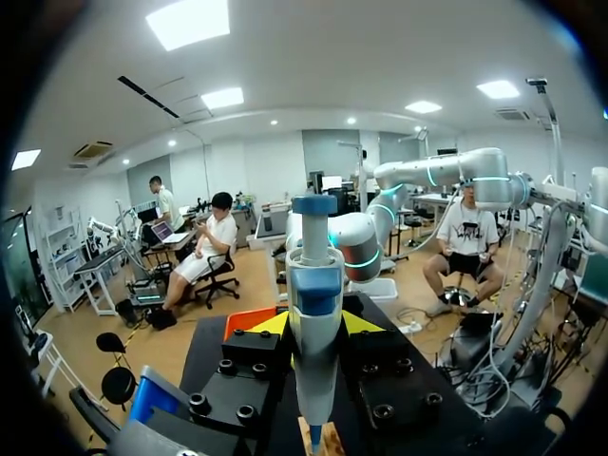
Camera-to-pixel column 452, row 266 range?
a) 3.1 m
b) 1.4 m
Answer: b
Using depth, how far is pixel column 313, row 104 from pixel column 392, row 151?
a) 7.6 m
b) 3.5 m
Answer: b
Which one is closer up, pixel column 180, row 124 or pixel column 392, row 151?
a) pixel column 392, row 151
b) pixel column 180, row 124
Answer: b
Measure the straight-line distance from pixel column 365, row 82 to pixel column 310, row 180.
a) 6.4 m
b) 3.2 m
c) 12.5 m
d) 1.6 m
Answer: b
